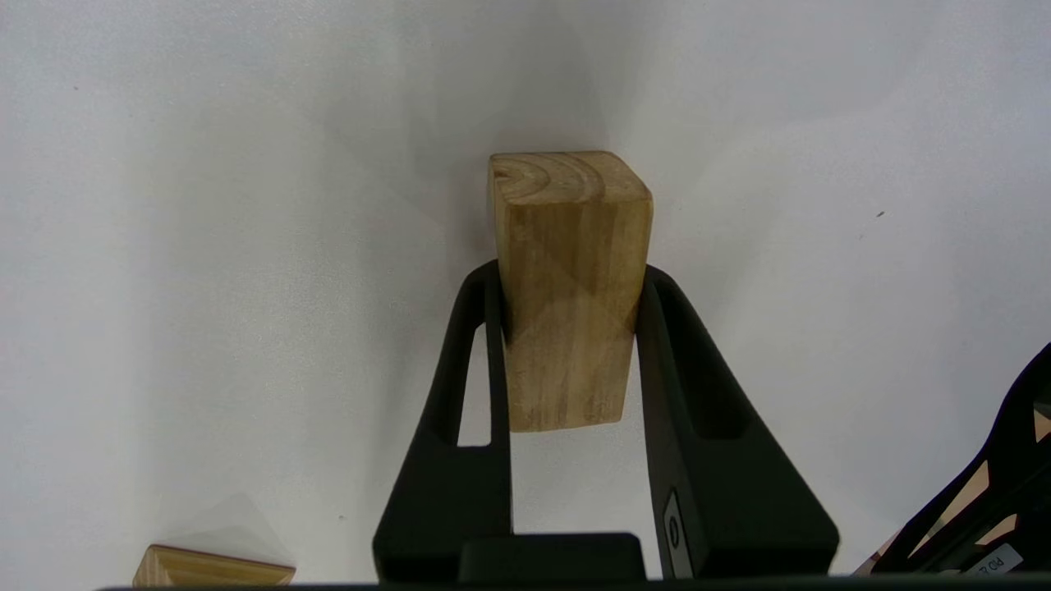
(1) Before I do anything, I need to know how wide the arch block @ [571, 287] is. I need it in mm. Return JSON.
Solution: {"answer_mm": 27}
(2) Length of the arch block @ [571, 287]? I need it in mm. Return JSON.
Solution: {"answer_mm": 62}
